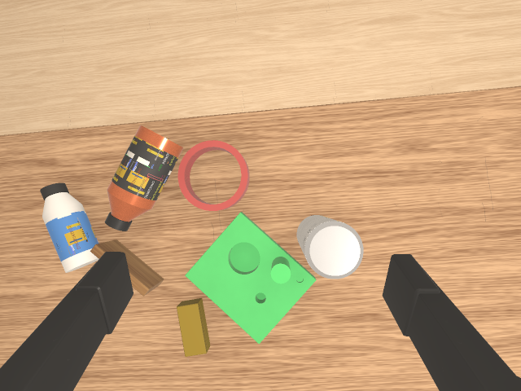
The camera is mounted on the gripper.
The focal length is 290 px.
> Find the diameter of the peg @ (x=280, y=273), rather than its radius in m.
0.023
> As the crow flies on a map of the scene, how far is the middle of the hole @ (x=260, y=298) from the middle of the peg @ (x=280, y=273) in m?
0.051
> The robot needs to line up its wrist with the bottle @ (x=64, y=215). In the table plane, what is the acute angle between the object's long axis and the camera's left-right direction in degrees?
65
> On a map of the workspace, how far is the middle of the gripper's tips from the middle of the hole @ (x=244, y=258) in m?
0.061
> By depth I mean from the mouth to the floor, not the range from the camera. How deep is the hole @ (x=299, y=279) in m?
0.003
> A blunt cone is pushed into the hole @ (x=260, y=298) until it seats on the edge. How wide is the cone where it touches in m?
0.014
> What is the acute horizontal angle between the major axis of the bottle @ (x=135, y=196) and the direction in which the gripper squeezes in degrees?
63
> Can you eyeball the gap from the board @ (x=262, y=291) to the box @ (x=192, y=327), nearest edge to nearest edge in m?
0.013
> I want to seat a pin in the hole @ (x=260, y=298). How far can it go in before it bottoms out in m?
0.015
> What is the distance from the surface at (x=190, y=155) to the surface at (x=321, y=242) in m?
0.214
